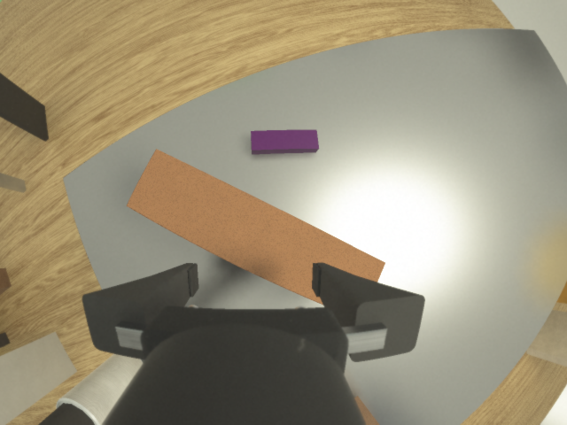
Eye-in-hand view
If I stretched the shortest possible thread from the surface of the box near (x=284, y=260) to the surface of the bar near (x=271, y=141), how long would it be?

6 cm

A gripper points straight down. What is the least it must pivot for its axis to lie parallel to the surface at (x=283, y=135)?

90°

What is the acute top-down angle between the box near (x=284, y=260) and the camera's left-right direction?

26°

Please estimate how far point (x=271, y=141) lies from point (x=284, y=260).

15 cm

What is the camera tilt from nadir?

10°

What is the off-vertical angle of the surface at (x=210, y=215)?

90°

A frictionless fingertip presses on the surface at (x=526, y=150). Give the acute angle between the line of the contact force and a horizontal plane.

90°

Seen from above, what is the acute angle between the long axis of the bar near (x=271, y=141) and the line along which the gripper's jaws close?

3°

